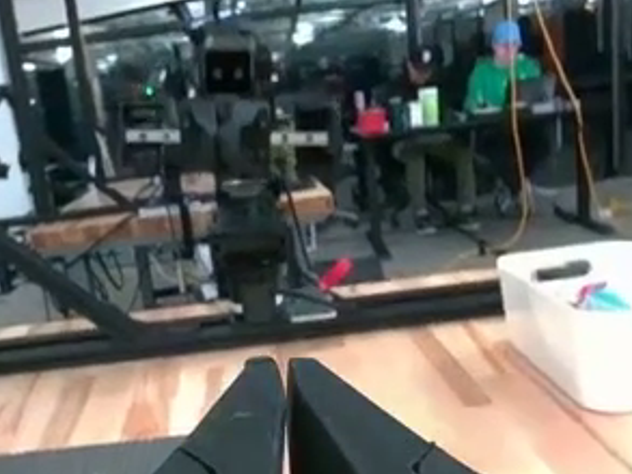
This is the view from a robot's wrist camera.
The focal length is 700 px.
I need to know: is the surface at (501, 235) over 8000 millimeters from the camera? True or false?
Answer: false
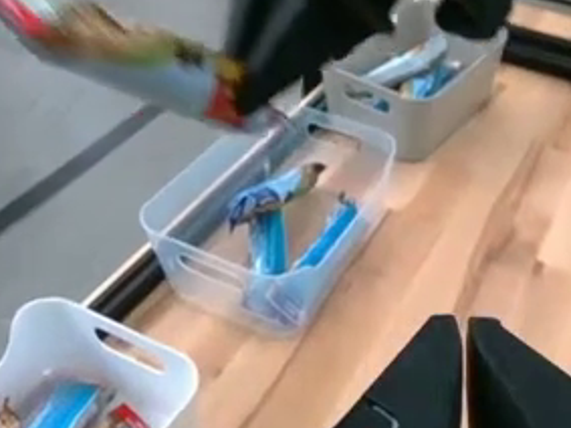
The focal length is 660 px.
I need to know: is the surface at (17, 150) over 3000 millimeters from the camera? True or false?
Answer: false
